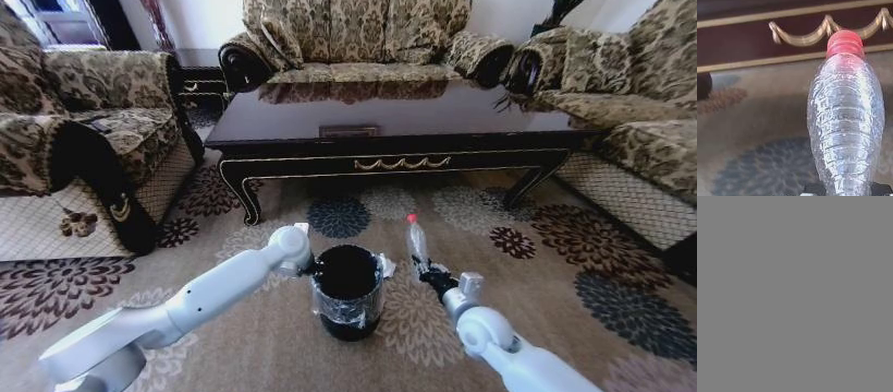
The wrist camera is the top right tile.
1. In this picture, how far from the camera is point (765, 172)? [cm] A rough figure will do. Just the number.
88
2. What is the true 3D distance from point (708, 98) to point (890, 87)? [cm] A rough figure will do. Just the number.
82
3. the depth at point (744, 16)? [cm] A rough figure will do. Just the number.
67
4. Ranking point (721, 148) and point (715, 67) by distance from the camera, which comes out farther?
point (721, 148)
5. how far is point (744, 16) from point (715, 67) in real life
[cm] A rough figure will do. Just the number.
13
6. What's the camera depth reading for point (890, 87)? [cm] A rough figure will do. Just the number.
130
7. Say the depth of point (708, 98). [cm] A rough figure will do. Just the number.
155
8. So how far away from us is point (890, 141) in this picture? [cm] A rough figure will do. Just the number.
91
